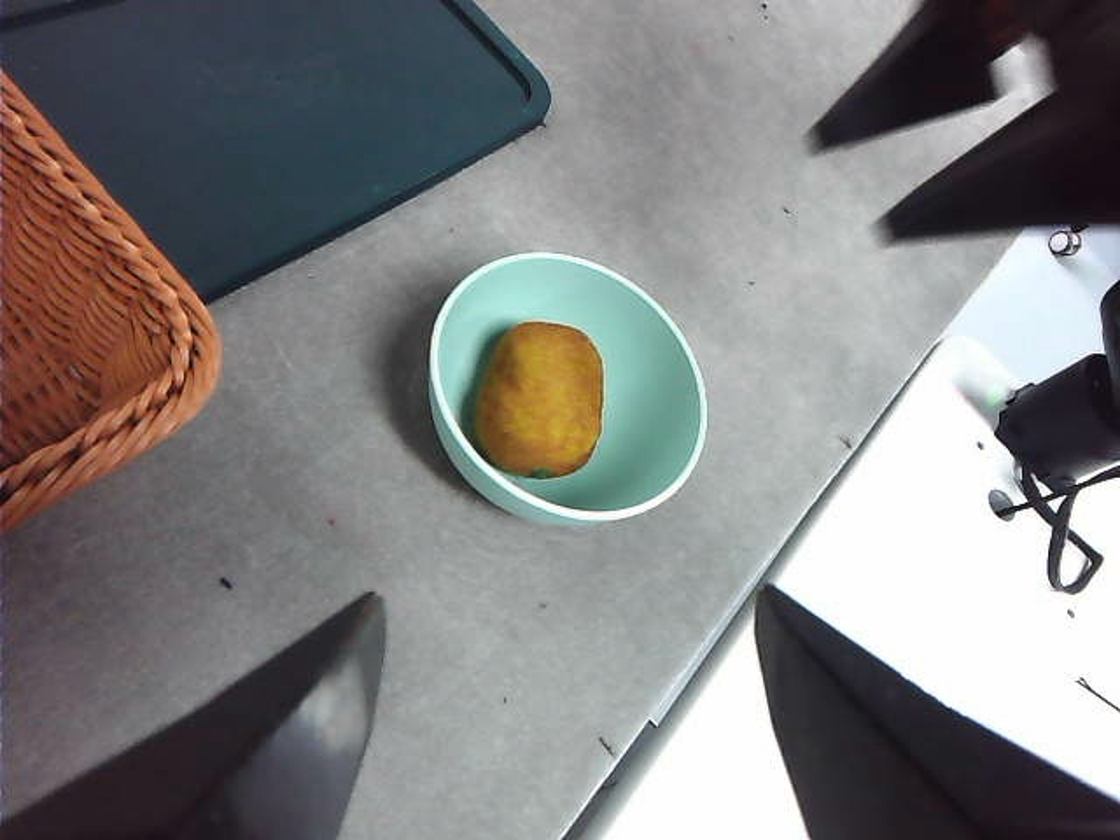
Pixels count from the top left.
- which farther the bowl at 655,406 vs the wicker basket at 111,349: The bowl.
- breadth of the yellowish fruit at 538,412: 5 cm.
- camera-to-yellowish fruit at 538,412 distance: 32 cm.
